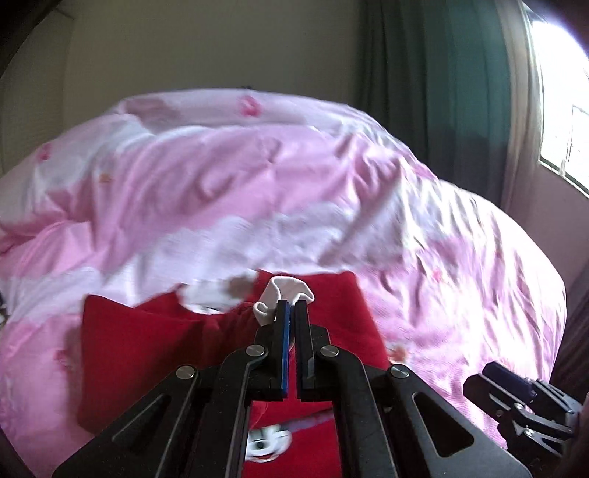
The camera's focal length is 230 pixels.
How far does the camera sit from the spot at pixel column 404, row 94 in mm? A rough figure will do. Return JSON. -> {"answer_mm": 1363}
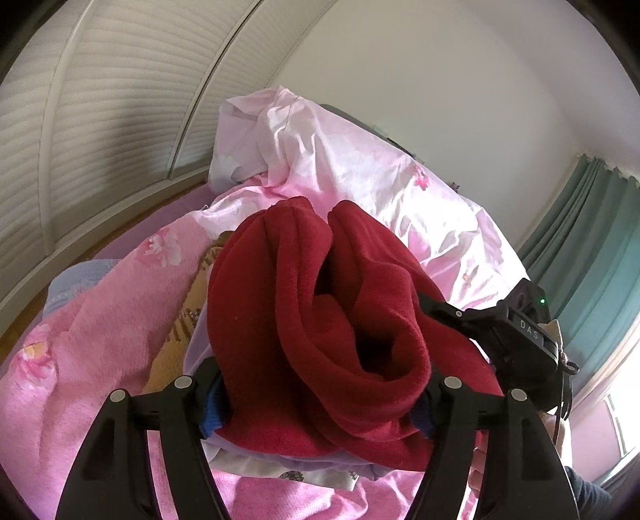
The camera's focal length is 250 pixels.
How far does the camera sit from the spot at pixel column 391, row 156 in mm? A rough figure will do. Return JSON. -> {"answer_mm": 497}
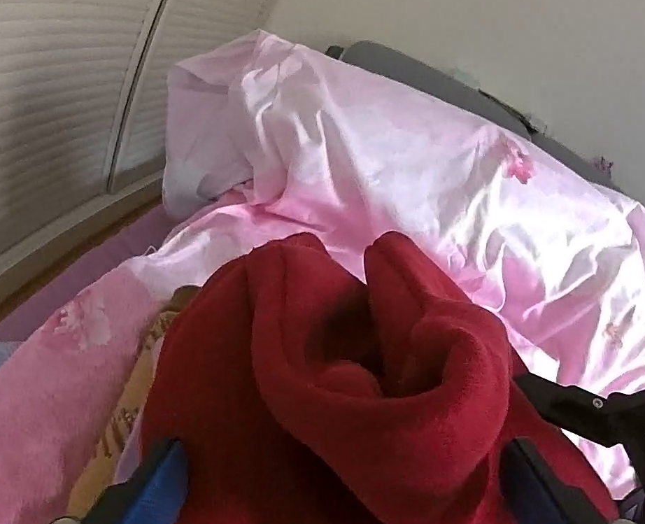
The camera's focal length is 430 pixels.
How far does the camera sit from the spot at pixel column 487, row 83 in mm? A rough figure will do. Return JSON. -> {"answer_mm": 1903}
